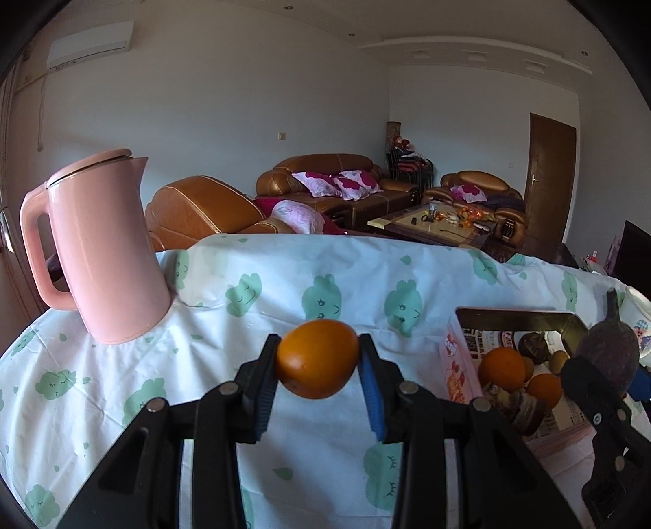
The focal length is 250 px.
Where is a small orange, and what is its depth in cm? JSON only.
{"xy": [317, 357], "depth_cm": 9.5}
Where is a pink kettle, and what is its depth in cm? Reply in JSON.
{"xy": [118, 292], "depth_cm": 21.5}
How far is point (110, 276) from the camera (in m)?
0.204
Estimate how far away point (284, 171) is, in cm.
242.6
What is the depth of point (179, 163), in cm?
180.9
